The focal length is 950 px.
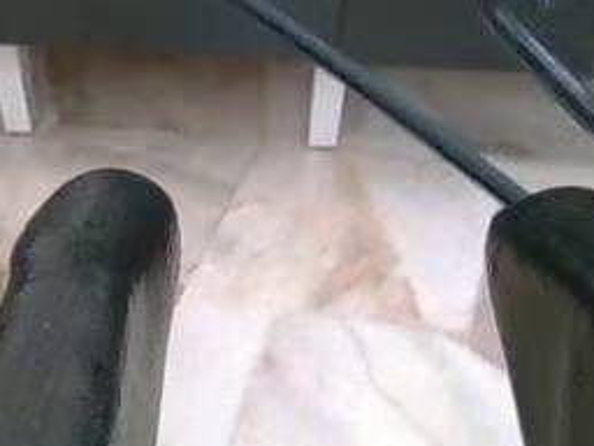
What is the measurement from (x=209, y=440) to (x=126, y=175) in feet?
2.788

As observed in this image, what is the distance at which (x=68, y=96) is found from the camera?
4.034 ft

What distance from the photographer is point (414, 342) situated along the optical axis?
3.332ft

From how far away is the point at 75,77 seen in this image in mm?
1253

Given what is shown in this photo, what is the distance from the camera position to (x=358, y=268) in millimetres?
1078

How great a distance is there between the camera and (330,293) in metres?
1.050

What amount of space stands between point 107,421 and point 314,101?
1.095m

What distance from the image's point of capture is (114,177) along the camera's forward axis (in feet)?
0.339

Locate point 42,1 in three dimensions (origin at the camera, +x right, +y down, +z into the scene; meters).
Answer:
(-0.258, -0.225, 0.936)

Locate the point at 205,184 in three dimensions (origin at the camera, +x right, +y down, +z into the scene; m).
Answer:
(-0.112, -0.048, 1.146)

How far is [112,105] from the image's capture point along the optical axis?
122.3 cm

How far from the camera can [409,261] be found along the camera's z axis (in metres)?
1.087

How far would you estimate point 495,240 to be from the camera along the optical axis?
0.365 ft

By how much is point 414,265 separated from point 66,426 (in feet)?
3.386

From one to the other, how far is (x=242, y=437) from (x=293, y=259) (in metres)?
0.231

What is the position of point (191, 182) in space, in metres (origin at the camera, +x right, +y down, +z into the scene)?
(-0.129, -0.051, 1.147)
